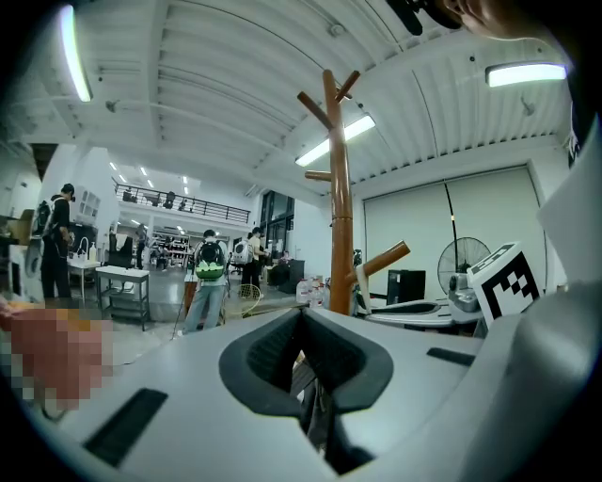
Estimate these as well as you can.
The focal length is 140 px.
Tell me the distance between the point at (391, 124) and the point at (373, 213). Answer in m.
Answer: about 1.96 metres
Tell me if the point at (391, 124) is farther away than the point at (289, 235). Write 1 for yes and 0 for no.
Answer: 0
Tell which is farther away: the point at (401, 222) or the point at (373, 213).
Answer: the point at (373, 213)
Find the depth of the point at (231, 192). Answer in m.
Answer: about 4.35 metres
need distance the point at (401, 222) to the point at (287, 154)
Answer in m.
Answer: about 2.73 metres
